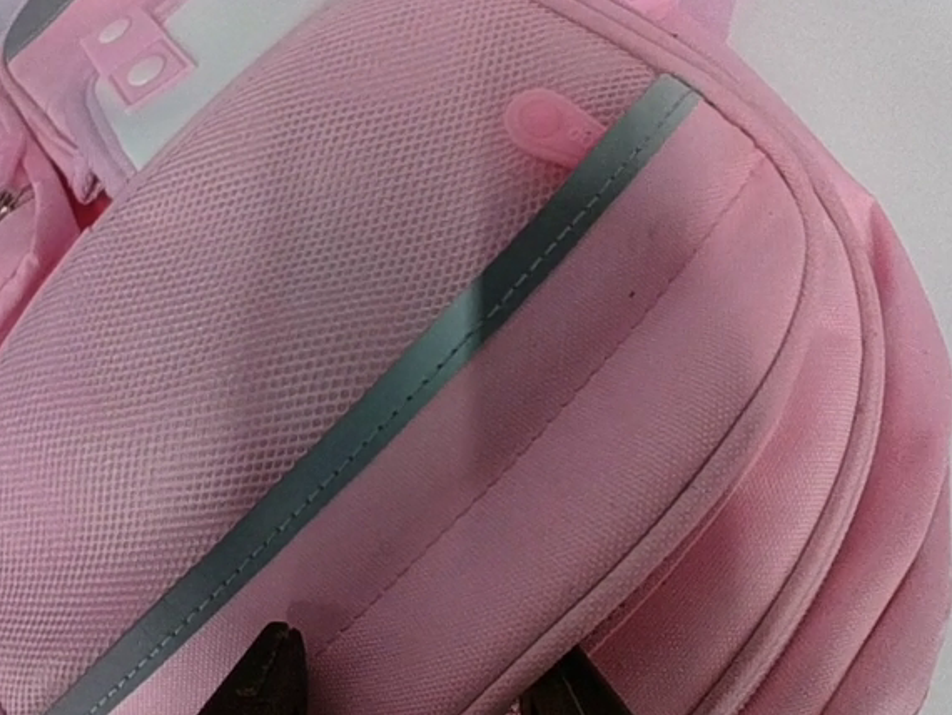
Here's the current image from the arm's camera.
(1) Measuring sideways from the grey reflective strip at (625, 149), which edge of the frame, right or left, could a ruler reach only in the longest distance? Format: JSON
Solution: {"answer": "left"}
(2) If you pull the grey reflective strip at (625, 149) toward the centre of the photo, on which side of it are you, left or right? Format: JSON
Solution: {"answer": "left"}
